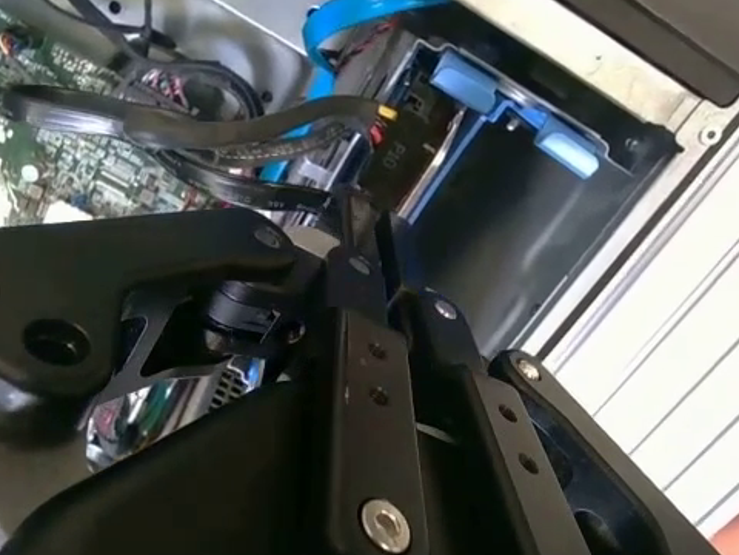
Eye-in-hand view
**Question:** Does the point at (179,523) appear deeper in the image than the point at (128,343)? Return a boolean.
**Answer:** false

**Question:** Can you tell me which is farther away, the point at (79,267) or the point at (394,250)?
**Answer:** point at (394,250)

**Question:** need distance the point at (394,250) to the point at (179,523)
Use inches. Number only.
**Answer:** 4

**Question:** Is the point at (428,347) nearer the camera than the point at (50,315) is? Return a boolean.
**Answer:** false

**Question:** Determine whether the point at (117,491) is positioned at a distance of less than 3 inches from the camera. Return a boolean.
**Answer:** true

